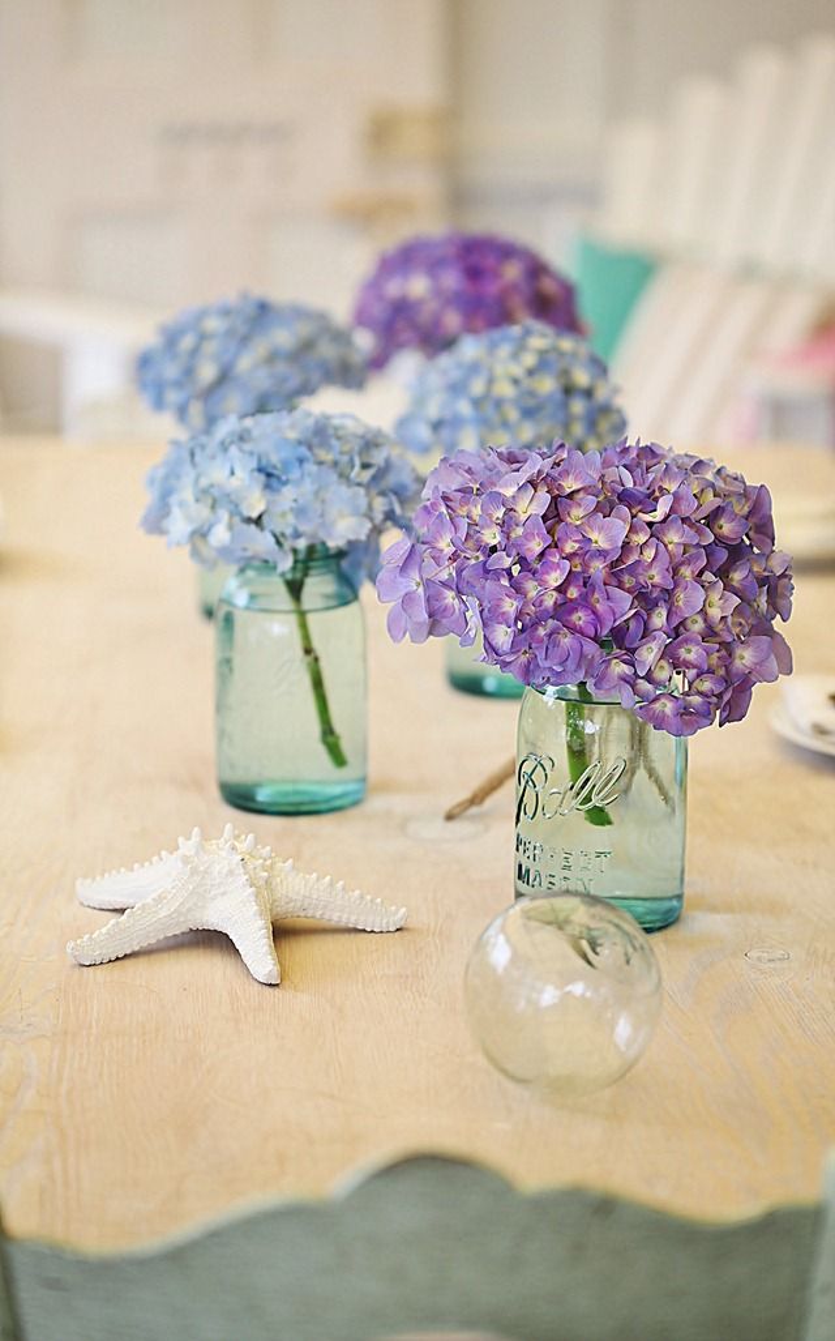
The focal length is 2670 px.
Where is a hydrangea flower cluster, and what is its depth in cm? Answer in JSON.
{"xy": [602, 575], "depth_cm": 116.6}
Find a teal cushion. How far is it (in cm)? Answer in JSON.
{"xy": [607, 289], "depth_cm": 367.8}
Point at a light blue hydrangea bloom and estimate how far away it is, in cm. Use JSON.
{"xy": [282, 490], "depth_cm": 135.1}
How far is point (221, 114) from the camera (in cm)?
403.9
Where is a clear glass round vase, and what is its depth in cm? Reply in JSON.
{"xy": [291, 688], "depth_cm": 141.6}
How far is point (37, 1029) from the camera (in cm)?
118.8
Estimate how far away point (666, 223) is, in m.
3.909
